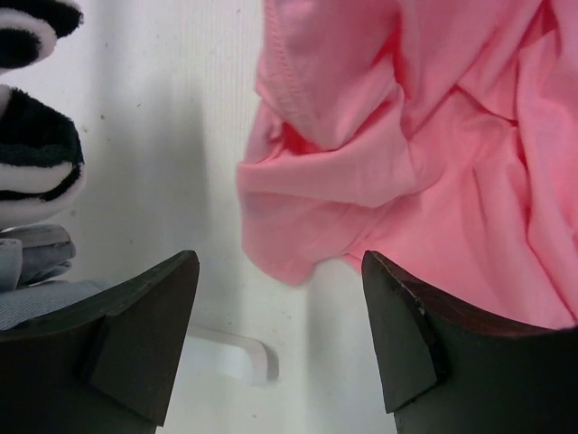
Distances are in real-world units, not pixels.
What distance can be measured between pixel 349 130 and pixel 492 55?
0.11 m

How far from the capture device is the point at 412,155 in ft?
0.76

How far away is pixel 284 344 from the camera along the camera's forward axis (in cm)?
30.2

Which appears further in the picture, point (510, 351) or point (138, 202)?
point (138, 202)

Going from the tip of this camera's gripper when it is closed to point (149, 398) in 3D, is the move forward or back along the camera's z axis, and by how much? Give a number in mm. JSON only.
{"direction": "back", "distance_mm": 48}

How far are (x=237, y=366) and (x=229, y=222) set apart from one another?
0.12 metres

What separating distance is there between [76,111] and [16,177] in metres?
0.27

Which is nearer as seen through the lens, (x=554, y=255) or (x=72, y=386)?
(x=72, y=386)

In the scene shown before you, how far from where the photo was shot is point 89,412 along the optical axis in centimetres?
7.5

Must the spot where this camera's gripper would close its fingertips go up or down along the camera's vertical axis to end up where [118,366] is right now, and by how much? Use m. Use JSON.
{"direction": "down", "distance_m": 0.019}

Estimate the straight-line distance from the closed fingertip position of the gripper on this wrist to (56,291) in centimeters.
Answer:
10.8

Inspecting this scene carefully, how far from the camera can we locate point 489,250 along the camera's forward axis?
0.23 meters

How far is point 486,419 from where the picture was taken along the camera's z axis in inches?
2.39

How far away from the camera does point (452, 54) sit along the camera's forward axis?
219 millimetres

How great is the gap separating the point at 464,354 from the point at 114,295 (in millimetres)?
86

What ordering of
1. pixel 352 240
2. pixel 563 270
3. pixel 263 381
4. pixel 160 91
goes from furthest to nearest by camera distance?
pixel 160 91
pixel 263 381
pixel 352 240
pixel 563 270

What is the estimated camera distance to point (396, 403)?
0.10m

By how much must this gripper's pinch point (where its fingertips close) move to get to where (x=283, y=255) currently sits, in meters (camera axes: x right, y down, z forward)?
(-0.001, 0.010, 0.132)

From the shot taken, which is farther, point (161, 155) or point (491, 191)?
point (161, 155)

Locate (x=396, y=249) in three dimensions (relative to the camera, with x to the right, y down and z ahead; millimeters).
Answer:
(77, 20, 256)

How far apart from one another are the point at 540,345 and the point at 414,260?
0.21 meters

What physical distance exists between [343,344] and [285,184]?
0.481 feet

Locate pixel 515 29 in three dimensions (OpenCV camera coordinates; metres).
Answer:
(0.135, -0.116, 0.210)

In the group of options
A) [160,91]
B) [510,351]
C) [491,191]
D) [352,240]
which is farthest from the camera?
[160,91]

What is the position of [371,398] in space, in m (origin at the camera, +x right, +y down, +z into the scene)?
(0.064, 0.140, 0.279)

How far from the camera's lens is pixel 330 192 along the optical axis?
21.9 centimetres

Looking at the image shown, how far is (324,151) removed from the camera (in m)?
0.20
